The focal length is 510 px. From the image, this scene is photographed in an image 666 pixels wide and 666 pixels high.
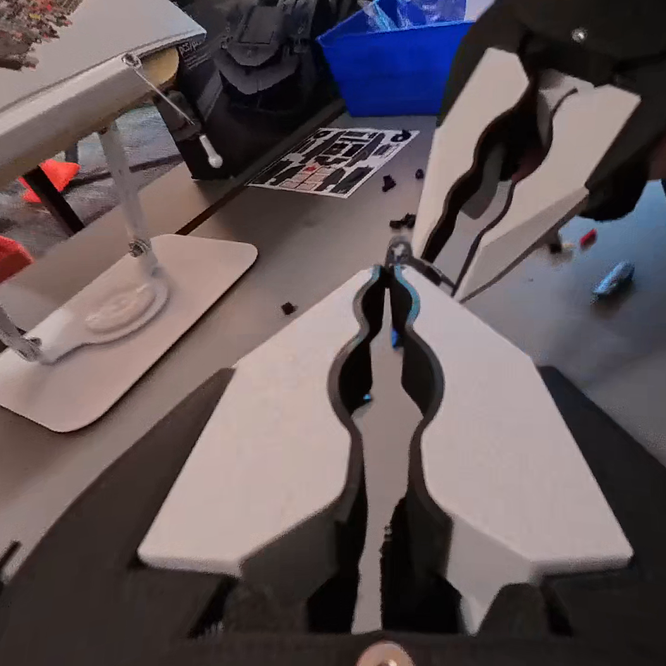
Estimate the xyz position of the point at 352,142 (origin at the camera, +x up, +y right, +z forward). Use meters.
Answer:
(0.235, 0.029, 0.624)

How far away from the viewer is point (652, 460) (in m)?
0.07

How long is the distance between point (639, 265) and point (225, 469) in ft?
1.13

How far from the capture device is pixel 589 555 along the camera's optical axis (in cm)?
6.1

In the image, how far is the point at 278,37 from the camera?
2.129 feet

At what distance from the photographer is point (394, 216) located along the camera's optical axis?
471 millimetres

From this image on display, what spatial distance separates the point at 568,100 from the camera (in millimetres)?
187

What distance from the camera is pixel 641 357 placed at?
0.28m

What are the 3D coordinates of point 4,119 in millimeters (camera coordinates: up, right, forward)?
(131, -197, 334)

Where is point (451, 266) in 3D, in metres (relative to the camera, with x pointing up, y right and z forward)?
(0.052, 0.096, 0.391)

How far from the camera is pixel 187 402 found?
0.299 ft

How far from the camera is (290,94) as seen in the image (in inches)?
27.04

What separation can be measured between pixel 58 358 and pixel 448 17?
63.1cm

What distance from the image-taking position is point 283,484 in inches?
2.93
